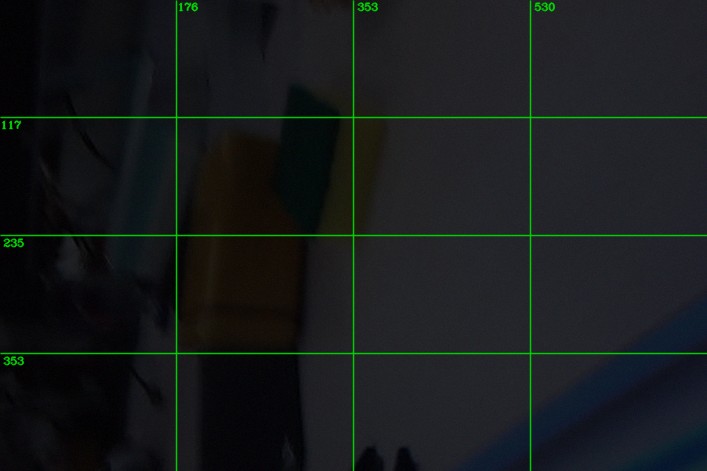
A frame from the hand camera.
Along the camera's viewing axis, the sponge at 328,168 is 37.6 centimeters out.
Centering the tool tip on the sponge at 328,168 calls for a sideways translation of 6.1 centimeters left.
